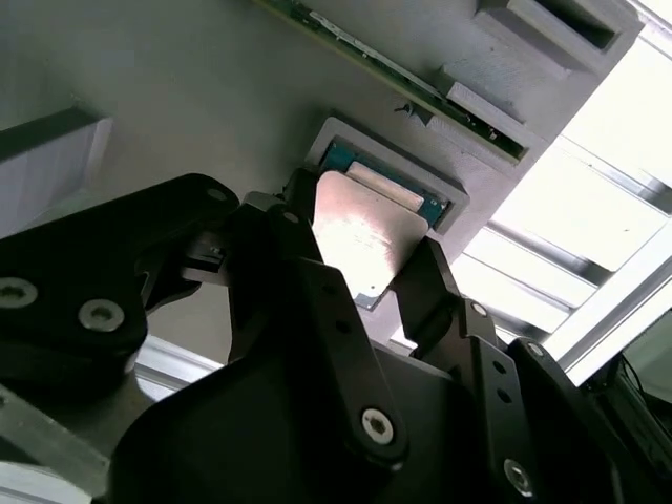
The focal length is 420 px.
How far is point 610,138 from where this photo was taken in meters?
0.152

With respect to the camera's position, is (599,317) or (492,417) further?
(599,317)

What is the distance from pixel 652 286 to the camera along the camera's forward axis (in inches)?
7.22

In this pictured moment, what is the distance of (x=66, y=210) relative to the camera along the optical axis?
6.59 inches

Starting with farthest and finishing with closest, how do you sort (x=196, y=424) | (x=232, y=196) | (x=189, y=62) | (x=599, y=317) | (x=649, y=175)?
(x=599, y=317)
(x=649, y=175)
(x=189, y=62)
(x=232, y=196)
(x=196, y=424)

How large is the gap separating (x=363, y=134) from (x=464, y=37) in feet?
0.145

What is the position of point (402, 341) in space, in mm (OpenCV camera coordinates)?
(34, 46, 205)

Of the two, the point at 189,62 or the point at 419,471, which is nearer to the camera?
the point at 419,471

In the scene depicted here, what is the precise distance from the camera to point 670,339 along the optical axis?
3.542 feet

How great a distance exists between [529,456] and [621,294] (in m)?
0.149

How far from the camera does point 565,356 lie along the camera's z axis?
205 mm

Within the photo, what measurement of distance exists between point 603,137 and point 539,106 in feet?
0.104

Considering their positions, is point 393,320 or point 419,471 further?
point 393,320

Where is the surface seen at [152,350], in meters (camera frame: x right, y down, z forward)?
(-0.094, 0.052, 0.213)

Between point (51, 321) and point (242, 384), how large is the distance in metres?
0.030

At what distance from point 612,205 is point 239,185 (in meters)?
0.148

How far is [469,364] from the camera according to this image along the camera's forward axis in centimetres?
9.5

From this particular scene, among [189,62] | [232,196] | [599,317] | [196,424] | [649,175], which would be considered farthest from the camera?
[599,317]

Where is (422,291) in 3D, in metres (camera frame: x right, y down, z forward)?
(0.030, 0.015, 0.143)

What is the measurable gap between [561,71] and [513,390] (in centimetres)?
10.6

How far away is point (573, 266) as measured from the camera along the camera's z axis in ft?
0.597

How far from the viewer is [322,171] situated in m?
0.144

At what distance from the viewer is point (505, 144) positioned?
127 mm
